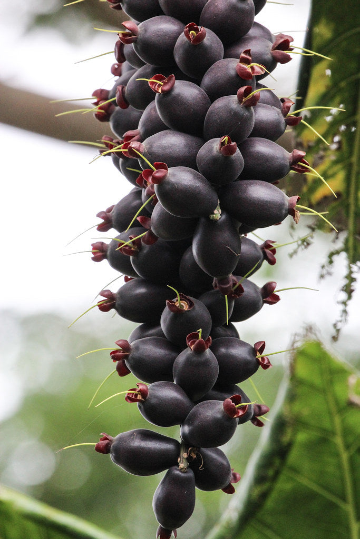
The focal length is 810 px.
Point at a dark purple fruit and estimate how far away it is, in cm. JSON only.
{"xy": [140, 451], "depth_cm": 24.1}
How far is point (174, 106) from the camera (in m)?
0.25
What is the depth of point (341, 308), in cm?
34.9
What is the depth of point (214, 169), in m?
0.24
